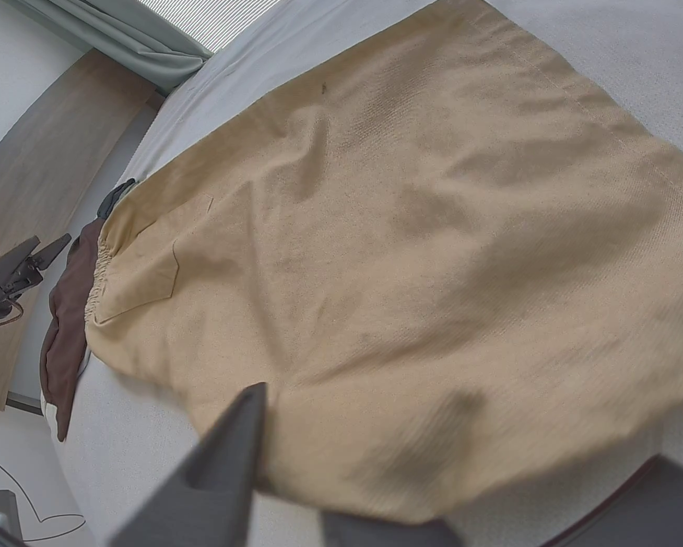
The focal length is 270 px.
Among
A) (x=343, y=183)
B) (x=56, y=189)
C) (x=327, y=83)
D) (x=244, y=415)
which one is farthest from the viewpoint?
(x=56, y=189)

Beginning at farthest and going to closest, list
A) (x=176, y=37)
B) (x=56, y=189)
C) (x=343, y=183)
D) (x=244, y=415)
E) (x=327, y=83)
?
1. (x=176, y=37)
2. (x=56, y=189)
3. (x=327, y=83)
4. (x=343, y=183)
5. (x=244, y=415)

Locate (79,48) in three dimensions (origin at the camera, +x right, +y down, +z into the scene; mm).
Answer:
(-1134, -1018, 597)

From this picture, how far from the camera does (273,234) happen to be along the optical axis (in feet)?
0.467

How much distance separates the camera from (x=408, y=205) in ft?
0.403

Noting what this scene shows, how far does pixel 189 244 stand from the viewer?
18.2 cm

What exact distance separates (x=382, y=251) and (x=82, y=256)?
58.0 centimetres

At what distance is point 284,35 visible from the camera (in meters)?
0.383

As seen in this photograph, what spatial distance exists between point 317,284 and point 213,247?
0.263ft

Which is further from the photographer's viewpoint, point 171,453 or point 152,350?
point 152,350

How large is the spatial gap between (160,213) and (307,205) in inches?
7.89

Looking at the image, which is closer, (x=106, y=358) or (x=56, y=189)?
(x=106, y=358)

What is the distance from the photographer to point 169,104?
2.641 feet

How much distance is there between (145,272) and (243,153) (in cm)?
13.8

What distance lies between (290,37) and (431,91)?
38.0 cm

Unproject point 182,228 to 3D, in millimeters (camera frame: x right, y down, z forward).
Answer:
(-144, -40, 218)

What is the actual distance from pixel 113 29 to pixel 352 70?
130.7 centimetres

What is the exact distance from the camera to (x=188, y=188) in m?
0.228

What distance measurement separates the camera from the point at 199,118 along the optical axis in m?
0.425

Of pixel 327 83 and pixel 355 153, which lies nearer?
pixel 355 153

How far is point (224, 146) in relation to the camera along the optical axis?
211mm

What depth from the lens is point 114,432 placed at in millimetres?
193

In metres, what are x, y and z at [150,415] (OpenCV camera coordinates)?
(-0.149, 0.121, 0.174)
